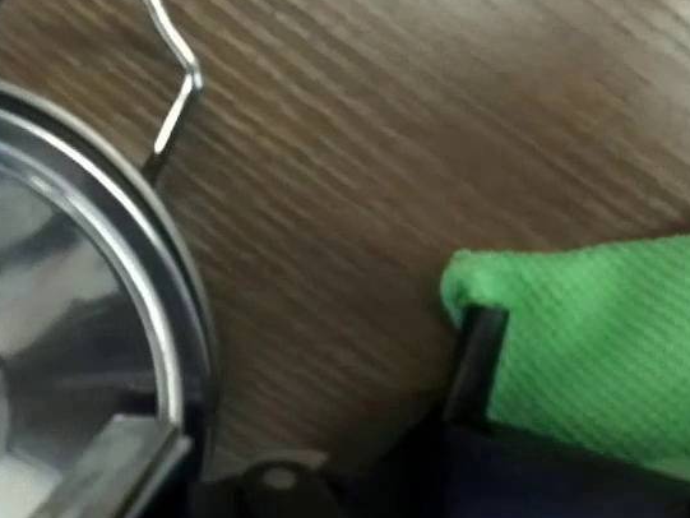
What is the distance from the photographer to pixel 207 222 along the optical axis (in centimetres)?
17.2

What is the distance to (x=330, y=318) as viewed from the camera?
0.572 ft

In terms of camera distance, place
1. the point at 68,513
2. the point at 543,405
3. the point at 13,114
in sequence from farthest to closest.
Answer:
the point at 543,405 > the point at 13,114 > the point at 68,513

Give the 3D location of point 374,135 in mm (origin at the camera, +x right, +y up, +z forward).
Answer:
(5, 22, 171)

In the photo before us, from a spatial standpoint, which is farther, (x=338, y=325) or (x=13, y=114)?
(x=338, y=325)

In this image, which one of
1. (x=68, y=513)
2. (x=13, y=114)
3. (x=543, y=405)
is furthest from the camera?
(x=543, y=405)

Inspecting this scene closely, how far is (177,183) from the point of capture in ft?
0.563

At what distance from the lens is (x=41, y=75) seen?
16.9 cm

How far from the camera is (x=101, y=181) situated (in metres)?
0.137

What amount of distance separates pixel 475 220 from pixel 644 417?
1.78 inches

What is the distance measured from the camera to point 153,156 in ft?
0.550

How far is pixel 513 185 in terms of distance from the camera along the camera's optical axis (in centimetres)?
17.2

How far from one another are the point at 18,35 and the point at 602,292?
113 millimetres

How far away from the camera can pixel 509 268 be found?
0.167 meters

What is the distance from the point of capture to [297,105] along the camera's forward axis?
170 millimetres

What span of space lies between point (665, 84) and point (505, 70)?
0.028 meters

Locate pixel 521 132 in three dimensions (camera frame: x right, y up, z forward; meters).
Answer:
(0.031, 0.022, 0.171)

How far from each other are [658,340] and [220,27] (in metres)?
0.092

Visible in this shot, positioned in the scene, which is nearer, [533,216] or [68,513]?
[68,513]

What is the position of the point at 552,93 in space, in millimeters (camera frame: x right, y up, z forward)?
(36, 29, 170)

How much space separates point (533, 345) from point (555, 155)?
0.035 metres

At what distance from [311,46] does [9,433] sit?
0.084m

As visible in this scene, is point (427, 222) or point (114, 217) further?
point (427, 222)
